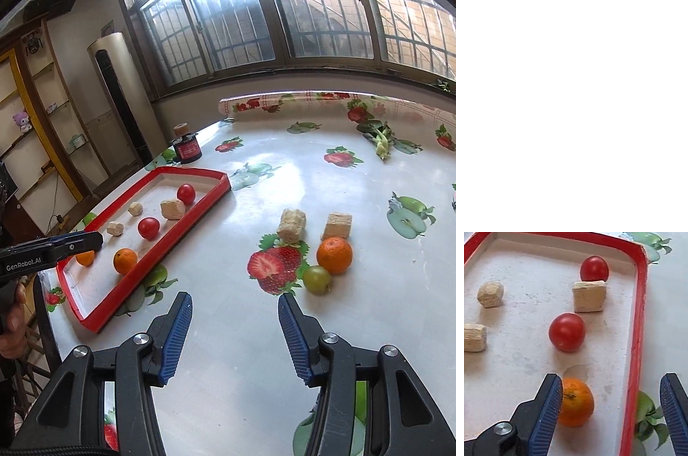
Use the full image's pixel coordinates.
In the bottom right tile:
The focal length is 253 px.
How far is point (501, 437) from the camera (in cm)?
7.0
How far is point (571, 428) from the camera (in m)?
0.179
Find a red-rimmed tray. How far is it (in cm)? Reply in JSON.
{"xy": [638, 308], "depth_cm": 24.5}
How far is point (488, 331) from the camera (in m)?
0.219
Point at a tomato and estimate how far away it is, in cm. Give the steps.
Location: (594, 268)
Endpoints: (580, 268), (608, 268)
Size in the image = 608 - 580 = 28 px
True size ≈ 2.9 cm
Distance from the camera = focal length * true size / size in the image = 253 * 2.9 / 28 = 26.2 cm
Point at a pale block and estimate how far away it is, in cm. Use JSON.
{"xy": [589, 296], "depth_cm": 23.8}
